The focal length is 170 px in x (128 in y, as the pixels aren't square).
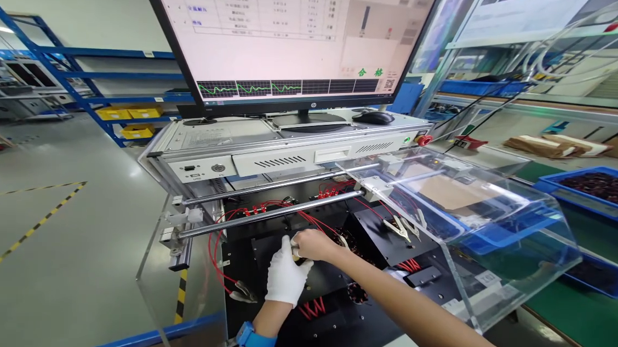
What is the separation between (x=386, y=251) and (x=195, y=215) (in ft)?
1.560

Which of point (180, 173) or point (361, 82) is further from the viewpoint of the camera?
point (361, 82)

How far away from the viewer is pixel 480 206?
650 millimetres

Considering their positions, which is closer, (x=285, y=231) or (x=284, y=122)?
(x=284, y=122)

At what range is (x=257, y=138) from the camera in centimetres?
36.0

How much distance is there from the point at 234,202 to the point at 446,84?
119.9cm

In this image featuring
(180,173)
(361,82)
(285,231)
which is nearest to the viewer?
(180,173)

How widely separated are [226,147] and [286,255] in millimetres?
310

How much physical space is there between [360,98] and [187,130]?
0.446 m

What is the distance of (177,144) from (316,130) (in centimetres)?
29.8

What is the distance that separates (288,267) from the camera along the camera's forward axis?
32.1cm

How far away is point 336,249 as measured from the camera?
31.8 centimetres

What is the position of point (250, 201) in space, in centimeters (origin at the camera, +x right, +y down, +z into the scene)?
(-25.3, 16.1, 72.6)

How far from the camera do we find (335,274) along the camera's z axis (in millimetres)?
397

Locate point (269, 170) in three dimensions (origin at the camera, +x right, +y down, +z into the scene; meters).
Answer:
(-0.086, -0.009, 0.363)

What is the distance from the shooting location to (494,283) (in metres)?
0.471

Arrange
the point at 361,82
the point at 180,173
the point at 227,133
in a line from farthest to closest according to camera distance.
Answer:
the point at 361,82, the point at 227,133, the point at 180,173

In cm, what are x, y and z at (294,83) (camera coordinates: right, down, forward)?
(-3.3, -25.4, 38.1)

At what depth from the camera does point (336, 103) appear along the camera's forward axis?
0.469 metres

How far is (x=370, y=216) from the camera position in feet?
1.722

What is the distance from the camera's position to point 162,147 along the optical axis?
12.05 inches

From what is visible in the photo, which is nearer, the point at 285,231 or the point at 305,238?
the point at 305,238

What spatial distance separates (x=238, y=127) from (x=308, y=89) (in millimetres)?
201
